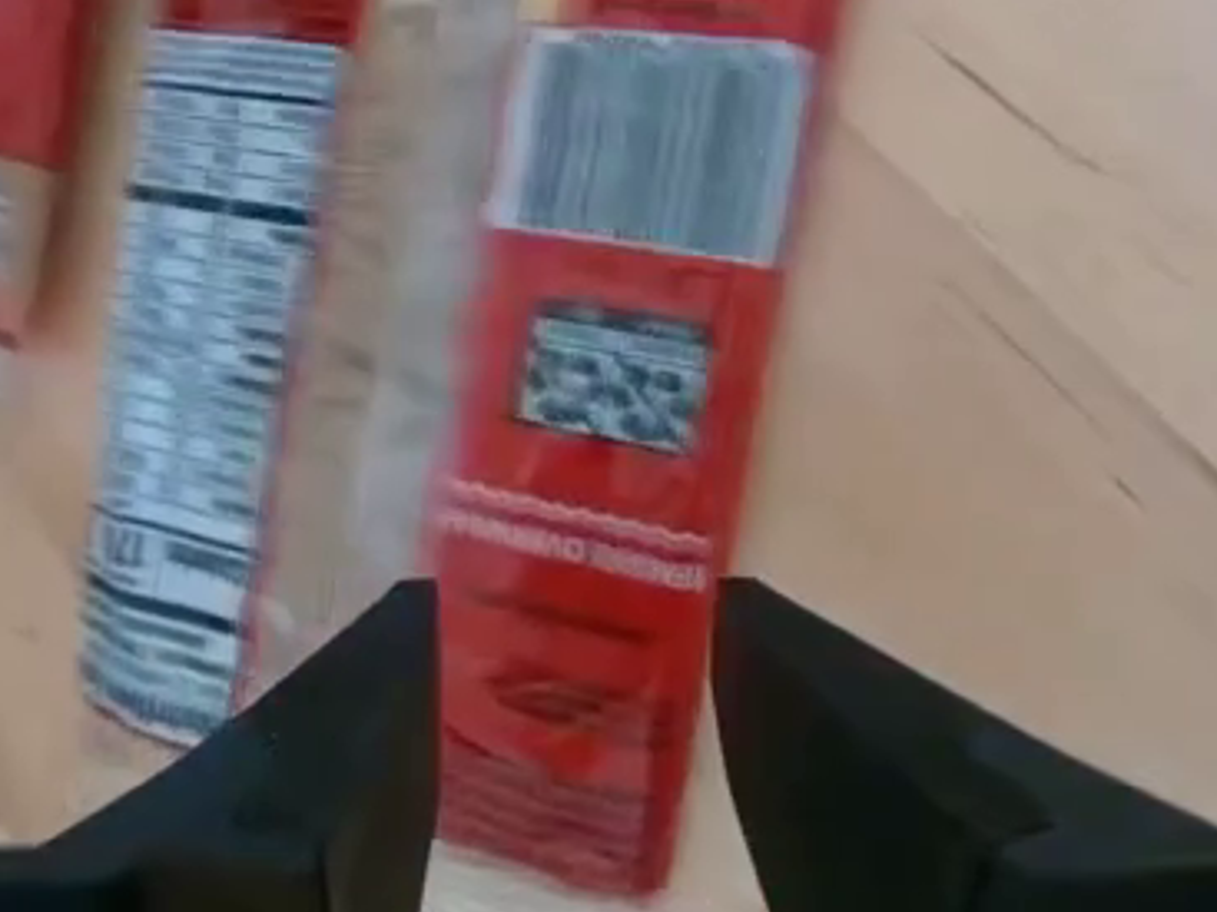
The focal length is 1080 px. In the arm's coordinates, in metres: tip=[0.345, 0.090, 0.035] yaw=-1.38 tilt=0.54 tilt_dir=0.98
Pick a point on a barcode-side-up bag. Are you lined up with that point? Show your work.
Barcode-side-up bag: pixel (601, 326)
Going straight down, the gripper lands at: (670, 579)
Error right in the picture ≈ -0.009 m
Error up in the picture ≈ 0.033 m
Picture right, in the arm's axes = (cos(yaw), sin(yaw)) = (cos(-1.38), sin(-1.38)) = (0.190, -0.982)
Picture up, in the arm's axes = (-sin(yaw), cos(yaw)) = (0.982, 0.190)
Move = error right × picture right + error up × picture up = -0.009 × (0.190, -0.982) + 0.033 × (0.982, 0.190) = (0.031, 0.015) m
Goal = tip + move = (0.345, 0.090) + (0.031, 0.015) = (0.376, 0.105) m
Distance to move = √(0.031² + 0.015²) = 0.034 m
Lined up (within 0.02 m)? 0.034 ≥ 0.02, so no
